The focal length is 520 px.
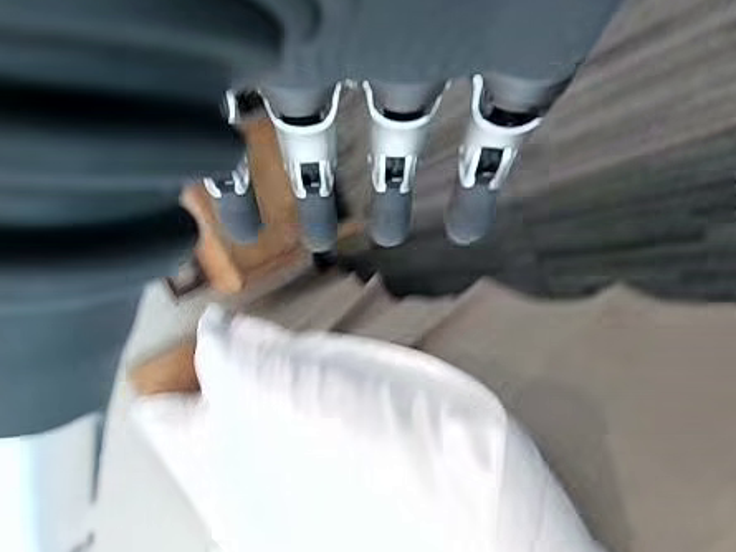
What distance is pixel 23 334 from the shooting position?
0.063 meters

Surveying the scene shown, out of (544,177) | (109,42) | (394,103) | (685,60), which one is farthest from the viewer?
(544,177)

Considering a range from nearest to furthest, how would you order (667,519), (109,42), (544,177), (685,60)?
(109,42) < (667,519) < (685,60) < (544,177)

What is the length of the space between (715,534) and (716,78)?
0.476 metres

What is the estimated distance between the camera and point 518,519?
1.044 ft

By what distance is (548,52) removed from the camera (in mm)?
87

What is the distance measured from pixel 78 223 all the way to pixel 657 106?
70.5 cm

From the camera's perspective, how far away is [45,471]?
0.095m

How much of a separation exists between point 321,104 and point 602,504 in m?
0.329

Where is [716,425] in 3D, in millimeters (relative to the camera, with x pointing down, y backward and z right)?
(98, -355, 223)

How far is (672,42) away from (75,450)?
0.702 metres

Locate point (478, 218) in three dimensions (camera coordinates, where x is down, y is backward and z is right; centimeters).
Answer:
(-1.6, -16.0, 3.2)

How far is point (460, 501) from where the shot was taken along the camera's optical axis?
0.341 m

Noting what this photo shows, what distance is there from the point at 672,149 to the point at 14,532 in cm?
70.4

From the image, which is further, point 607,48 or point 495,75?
point 607,48

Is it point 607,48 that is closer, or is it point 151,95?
point 151,95

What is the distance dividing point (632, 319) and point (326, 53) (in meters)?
0.472

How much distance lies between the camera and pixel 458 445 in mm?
354

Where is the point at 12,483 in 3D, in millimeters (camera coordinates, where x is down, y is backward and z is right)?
(41, -94, -71)

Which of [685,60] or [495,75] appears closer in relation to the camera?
[495,75]

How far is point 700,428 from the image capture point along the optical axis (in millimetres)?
358

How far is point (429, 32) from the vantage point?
0.077 meters

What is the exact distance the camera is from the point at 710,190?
61.8 centimetres
